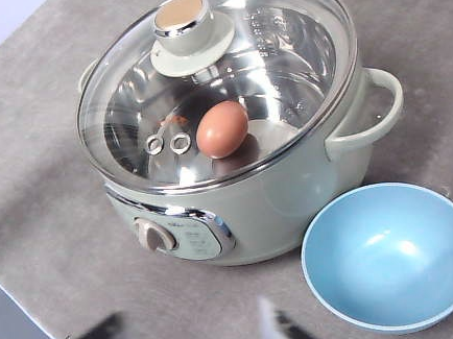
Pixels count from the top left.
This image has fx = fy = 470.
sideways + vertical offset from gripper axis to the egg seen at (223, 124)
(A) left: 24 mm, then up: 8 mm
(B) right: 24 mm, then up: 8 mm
B
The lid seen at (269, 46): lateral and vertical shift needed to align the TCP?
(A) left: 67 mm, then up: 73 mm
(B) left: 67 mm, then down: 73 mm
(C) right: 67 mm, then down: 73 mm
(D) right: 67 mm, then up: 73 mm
D
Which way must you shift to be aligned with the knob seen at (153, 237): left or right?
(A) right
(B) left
B
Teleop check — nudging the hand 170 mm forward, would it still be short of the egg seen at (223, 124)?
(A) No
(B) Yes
B
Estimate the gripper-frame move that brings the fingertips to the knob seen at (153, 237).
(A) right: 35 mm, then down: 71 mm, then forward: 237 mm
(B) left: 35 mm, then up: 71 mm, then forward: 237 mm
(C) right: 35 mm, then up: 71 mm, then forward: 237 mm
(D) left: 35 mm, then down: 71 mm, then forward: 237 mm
D
